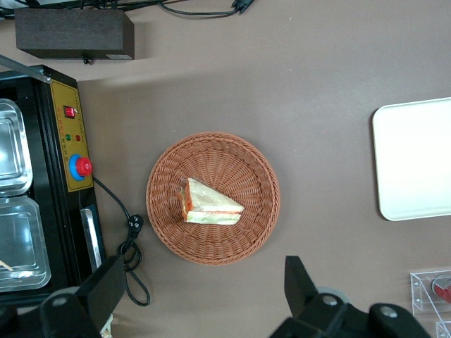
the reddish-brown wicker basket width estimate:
28.9 cm.
